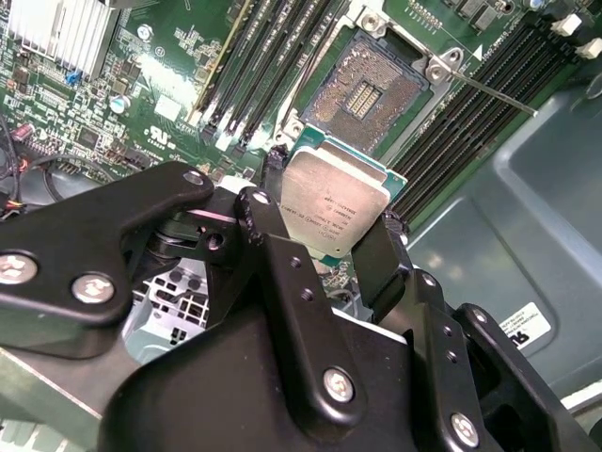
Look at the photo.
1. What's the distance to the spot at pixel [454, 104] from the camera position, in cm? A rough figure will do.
22 cm
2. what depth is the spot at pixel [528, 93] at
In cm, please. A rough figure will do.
21 cm
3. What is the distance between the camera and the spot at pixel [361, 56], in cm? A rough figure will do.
20 cm
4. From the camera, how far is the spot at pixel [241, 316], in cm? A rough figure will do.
8 cm
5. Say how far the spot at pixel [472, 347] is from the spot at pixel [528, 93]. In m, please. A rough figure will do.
0.17 m
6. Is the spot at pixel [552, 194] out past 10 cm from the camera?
yes
